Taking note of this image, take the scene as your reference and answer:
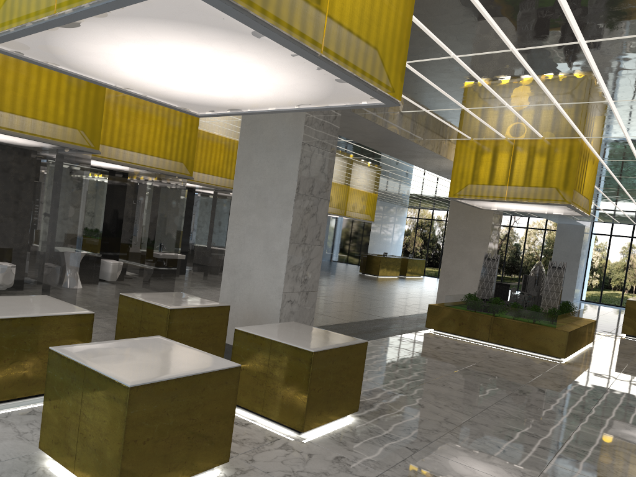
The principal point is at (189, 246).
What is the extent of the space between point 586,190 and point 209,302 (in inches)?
505

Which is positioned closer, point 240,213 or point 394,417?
point 394,417

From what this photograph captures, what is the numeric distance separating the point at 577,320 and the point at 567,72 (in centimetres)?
1136

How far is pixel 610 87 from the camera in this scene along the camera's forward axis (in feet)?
31.6

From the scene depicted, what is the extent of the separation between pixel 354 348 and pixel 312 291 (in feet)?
13.2

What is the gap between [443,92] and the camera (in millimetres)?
11340

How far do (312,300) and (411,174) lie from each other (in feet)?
53.6

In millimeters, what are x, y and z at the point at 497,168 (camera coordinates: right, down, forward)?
(8802, -2239, 15105)

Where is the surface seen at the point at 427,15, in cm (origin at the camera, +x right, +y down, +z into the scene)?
(342, -330, 758)

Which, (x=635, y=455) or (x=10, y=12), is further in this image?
(x=635, y=455)

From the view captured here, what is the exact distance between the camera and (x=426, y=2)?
7.17 metres

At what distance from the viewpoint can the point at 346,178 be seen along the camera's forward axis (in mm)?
30111

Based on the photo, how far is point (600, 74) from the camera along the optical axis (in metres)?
9.19

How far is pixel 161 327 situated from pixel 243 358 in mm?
1694

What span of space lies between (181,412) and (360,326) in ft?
39.9

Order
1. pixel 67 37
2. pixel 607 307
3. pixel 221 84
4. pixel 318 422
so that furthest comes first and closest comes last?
pixel 607 307, pixel 318 422, pixel 221 84, pixel 67 37

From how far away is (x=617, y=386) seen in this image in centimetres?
1206

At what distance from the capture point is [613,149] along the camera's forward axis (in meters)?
14.6

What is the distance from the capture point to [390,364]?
11415 mm

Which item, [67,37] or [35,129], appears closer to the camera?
[67,37]

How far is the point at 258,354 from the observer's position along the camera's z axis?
722cm

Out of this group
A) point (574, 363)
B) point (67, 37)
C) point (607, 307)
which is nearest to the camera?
point (67, 37)

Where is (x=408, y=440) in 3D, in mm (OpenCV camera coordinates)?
(2950, 2613, 7159)
